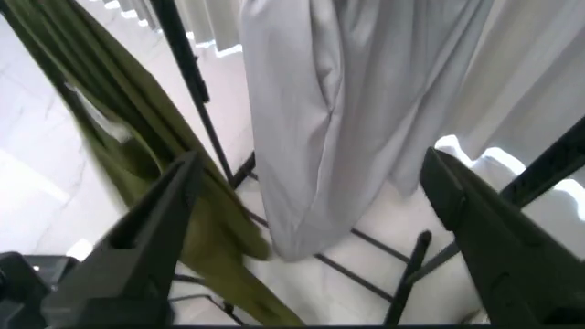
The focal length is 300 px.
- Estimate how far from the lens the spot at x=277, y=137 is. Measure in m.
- Approx. 0.365 metres.
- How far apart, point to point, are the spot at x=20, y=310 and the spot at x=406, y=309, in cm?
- Approx. 93.6 centimetres.
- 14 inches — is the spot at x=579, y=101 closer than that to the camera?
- No.
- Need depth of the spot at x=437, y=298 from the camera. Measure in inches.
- Approx. 36.1 inches.
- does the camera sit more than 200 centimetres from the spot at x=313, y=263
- No.
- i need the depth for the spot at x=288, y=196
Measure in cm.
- Approx. 47.0 centimetres.
